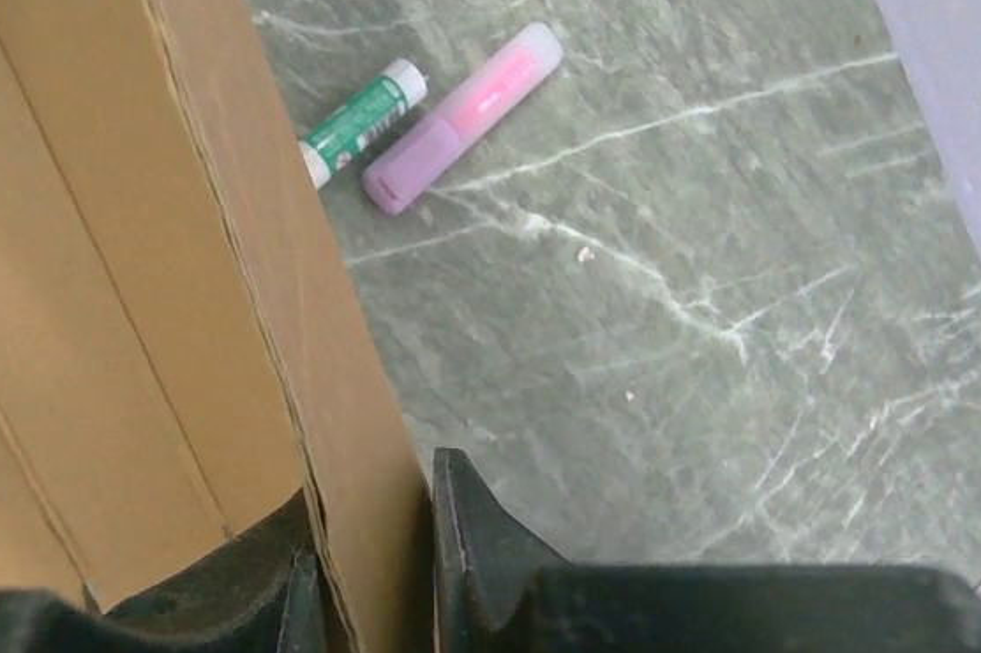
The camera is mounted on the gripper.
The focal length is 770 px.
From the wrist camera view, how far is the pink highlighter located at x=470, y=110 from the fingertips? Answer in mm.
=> 238 millimeters
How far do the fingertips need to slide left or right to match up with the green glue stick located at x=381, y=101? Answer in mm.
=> left 16 millimeters
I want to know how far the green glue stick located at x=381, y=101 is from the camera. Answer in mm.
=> 324 millimeters
